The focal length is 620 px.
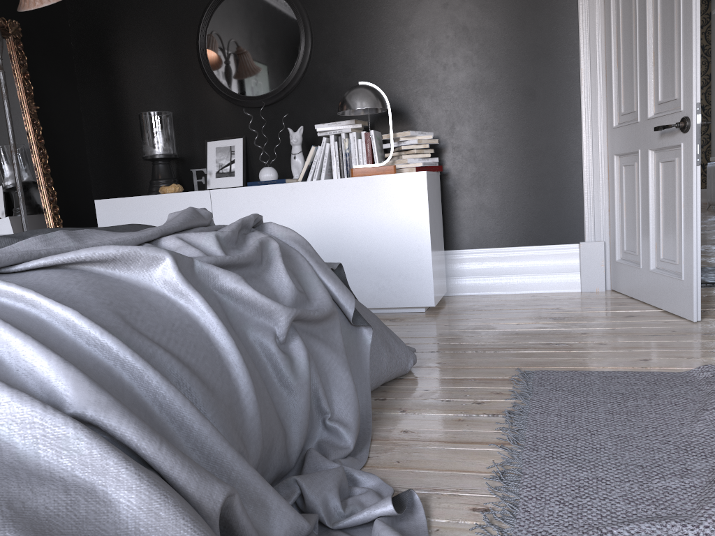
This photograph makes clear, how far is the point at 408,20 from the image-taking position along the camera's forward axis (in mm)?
4277

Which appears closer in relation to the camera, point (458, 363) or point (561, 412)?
point (561, 412)

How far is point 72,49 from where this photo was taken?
502cm

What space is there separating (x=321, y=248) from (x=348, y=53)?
1.48 m

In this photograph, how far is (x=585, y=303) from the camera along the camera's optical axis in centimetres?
380

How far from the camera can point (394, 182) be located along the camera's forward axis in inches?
150

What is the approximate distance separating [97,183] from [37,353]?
4.54 metres

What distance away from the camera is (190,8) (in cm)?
470

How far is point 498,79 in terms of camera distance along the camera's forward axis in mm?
4177

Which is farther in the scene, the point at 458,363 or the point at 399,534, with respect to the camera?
the point at 458,363

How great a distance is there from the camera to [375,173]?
389cm

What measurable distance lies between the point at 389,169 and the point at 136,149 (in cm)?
232

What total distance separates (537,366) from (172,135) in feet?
11.0

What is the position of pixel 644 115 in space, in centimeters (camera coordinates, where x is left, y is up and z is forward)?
(-162, 93, 350)

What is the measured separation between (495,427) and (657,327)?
1.54 metres

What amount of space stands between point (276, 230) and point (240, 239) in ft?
0.63

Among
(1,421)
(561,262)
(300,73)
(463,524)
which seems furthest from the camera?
(300,73)

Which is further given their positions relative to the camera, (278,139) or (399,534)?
(278,139)

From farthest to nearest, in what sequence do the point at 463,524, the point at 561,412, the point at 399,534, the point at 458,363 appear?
the point at 458,363 → the point at 561,412 → the point at 463,524 → the point at 399,534

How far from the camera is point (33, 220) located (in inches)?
172

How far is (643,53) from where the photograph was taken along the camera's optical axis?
3449 mm

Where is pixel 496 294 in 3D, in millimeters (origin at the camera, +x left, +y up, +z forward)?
(-977, -97, 4364)

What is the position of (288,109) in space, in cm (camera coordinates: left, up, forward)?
(52, 128, 461)
